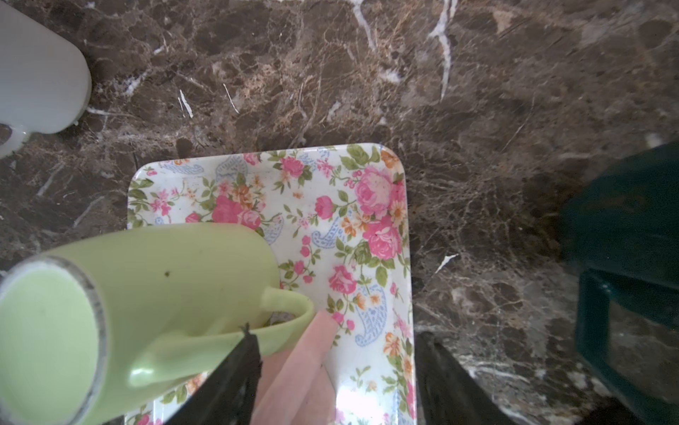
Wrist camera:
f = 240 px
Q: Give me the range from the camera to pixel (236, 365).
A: around 7.5 centimeters
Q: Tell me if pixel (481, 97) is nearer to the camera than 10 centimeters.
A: nope
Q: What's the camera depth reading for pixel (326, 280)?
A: around 16.9 centimeters
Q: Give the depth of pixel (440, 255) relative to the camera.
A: around 16.0 centimeters
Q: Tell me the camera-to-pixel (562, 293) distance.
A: around 14.7 centimeters
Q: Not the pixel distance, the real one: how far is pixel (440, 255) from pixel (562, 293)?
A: around 7.4 centimeters
